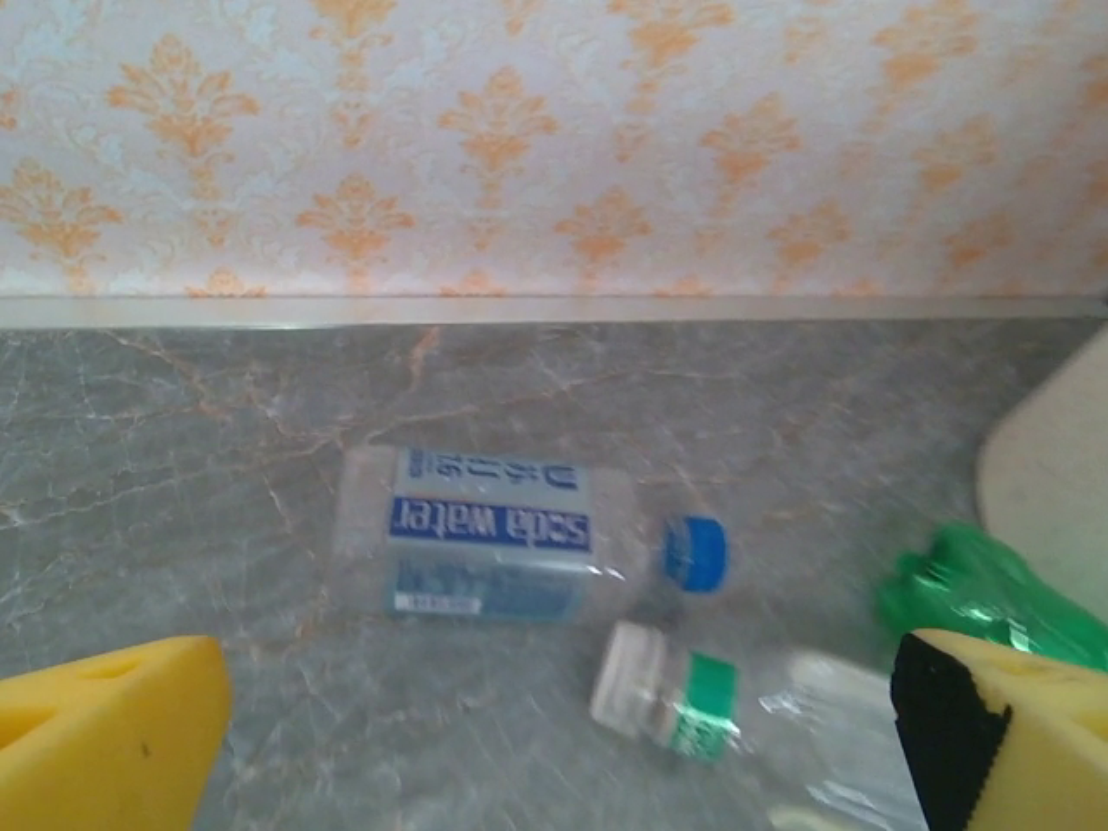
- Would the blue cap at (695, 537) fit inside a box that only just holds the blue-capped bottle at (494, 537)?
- yes
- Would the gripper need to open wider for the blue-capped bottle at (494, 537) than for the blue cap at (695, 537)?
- yes
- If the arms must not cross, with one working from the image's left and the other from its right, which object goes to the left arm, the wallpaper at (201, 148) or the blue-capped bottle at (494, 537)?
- the wallpaper
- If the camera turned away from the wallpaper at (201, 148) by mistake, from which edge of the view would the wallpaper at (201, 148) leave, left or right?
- left
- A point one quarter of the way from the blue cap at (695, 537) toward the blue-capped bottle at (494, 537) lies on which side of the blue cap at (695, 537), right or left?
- left
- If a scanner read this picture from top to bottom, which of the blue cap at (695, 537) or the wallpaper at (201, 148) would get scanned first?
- the wallpaper
